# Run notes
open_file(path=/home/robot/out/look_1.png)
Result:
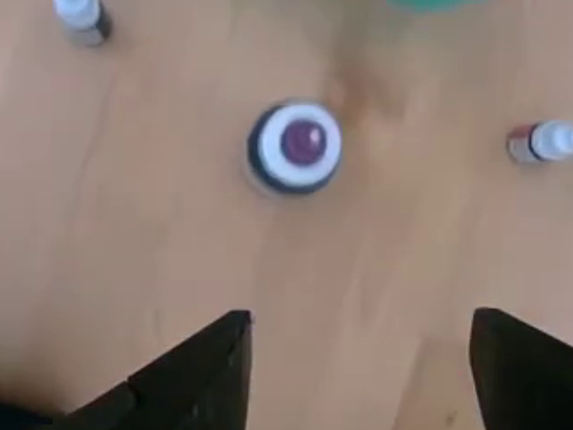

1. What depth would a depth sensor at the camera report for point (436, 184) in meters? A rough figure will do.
0.31 m.
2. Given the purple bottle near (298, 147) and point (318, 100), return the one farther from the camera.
Point (318, 100).
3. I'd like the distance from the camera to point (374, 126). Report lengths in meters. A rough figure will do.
0.30 m.
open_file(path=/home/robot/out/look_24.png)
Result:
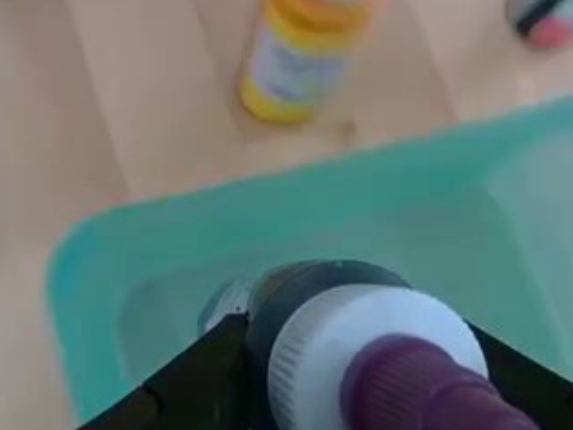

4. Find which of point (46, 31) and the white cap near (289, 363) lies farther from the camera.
Point (46, 31).
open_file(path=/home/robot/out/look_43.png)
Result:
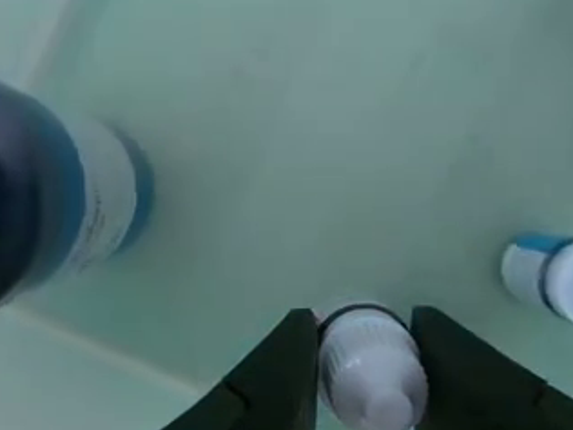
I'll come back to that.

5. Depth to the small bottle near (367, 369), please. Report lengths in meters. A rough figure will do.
0.08 m.
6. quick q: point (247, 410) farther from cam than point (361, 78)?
No.
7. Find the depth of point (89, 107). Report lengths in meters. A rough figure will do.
0.15 m.
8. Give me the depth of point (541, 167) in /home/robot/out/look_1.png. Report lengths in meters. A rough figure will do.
0.32 m.
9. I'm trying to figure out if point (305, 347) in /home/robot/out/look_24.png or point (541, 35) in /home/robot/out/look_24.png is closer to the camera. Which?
Point (305, 347) in /home/robot/out/look_24.png.
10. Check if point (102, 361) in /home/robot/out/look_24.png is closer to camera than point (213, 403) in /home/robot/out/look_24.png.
No.
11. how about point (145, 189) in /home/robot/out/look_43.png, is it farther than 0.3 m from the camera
No.
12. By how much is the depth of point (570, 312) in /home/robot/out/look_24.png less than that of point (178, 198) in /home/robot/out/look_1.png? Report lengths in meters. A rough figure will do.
0.04 m.
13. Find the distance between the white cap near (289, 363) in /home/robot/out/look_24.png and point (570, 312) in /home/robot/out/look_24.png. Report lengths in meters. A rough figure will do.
0.21 m.
